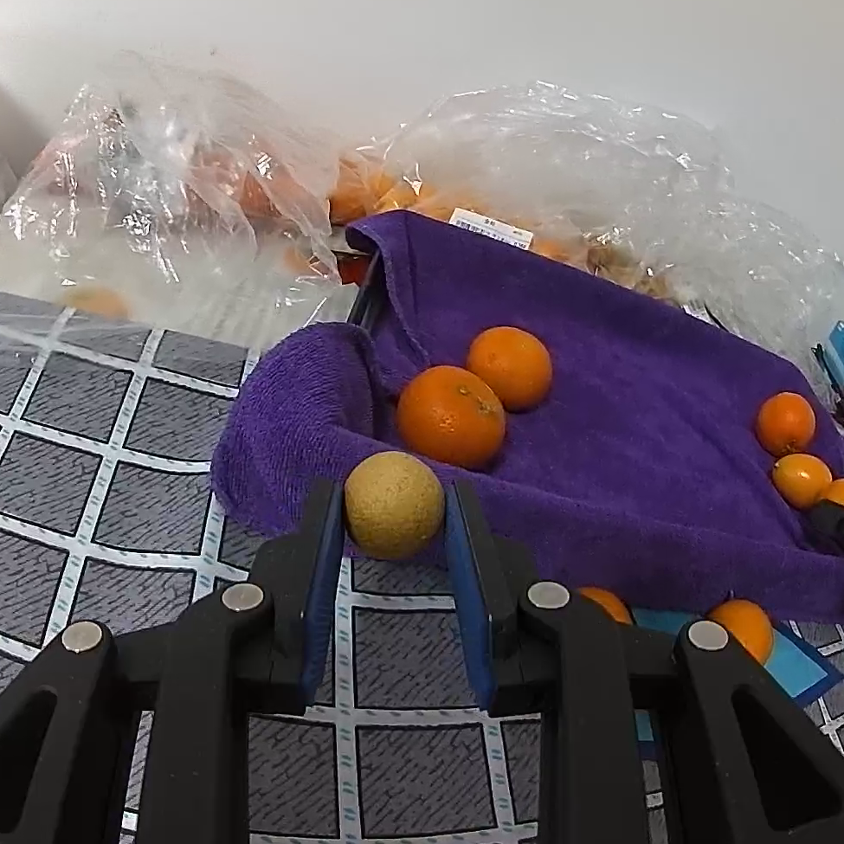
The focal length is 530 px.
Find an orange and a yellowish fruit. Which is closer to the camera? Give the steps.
Orange: pixel (451, 416), depth ≈ 18.4 cm
Yellowish fruit: pixel (393, 494), depth ≈ 10.8 cm
Comparison: 10.8 < 18.4
Answer: yellowish fruit
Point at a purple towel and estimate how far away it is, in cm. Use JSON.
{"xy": [634, 483], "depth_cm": 22.0}
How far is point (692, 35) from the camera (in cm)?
34.8
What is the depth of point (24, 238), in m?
0.20
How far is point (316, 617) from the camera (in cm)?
7.6
